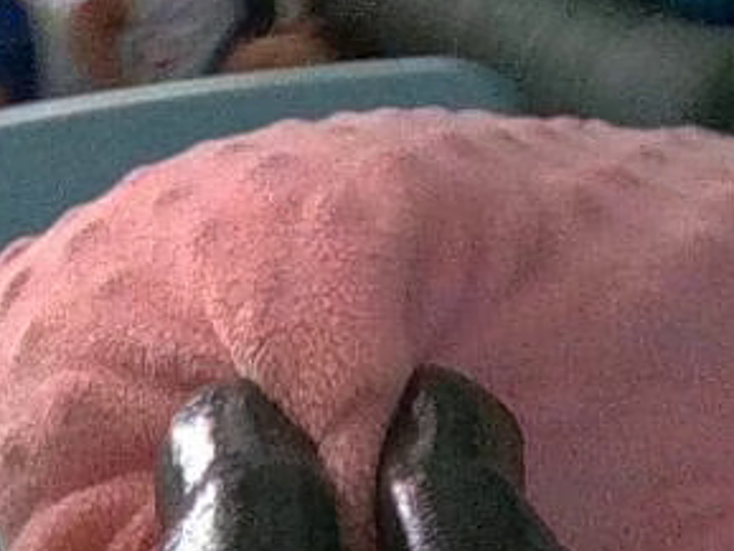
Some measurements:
**Which is the more faraway one, the spot at pixel [87, 445] or the spot at pixel [245, 34]?**
The spot at pixel [245, 34].

**Judging by depth only, is the spot at pixel [631, 420] nearer to the viewer than the spot at pixel [633, 176]? Yes or no?**
Yes.

**distance camera the spot at pixel [171, 445]
Use mm. Roughly is fine.**
89 millimetres.

**From the camera's point of view, which is nearer: the spot at pixel [488, 8] or the spot at pixel [255, 483]?**
The spot at pixel [255, 483].

**What's the straight distance from the spot at pixel [87, 445] over to the spot at pixel [255, 483], in mm? Roughly is fine.**
49 millimetres.

